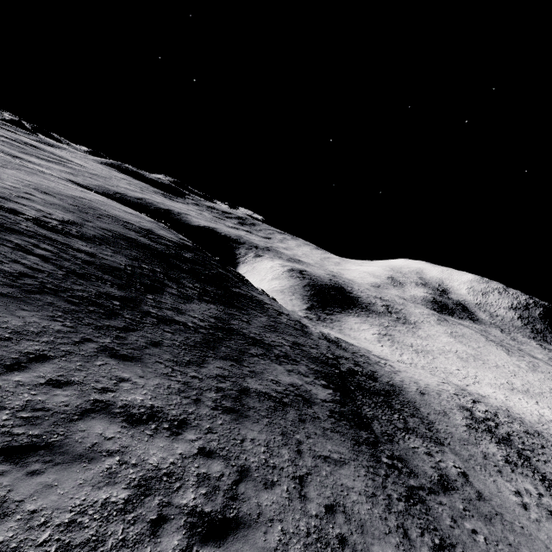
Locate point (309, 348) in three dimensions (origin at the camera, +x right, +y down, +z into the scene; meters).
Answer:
(2.83, 6.14, 23.53)

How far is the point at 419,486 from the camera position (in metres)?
12.8

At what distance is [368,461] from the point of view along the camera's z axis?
12344 mm

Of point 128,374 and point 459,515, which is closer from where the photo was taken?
point 128,374

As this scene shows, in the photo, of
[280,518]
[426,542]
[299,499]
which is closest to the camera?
[280,518]

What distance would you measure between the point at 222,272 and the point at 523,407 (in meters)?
52.5

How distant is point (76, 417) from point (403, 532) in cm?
1056

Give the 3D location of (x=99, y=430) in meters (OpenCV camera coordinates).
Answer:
(-4.06, 3.57, 6.36)

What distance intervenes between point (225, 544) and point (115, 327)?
7.92 meters

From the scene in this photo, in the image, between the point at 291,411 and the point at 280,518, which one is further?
the point at 291,411

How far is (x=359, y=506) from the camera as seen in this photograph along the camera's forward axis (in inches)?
357

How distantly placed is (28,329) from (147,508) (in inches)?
240

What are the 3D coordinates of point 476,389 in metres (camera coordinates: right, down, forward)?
(34.40, 19.46, 47.34)

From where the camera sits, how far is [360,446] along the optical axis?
13.2 m

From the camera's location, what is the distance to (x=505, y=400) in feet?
150

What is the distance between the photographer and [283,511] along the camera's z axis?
7.18 meters

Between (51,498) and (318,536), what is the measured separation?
20.2 feet

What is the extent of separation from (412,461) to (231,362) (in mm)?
11289

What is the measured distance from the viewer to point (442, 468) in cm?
1605

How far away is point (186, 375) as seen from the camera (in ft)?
33.9

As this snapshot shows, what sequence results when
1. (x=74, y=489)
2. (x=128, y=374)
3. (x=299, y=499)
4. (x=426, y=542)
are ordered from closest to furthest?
(x=74, y=489) → (x=299, y=499) → (x=128, y=374) → (x=426, y=542)

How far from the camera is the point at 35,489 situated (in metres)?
4.71

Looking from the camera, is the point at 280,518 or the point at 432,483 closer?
the point at 280,518
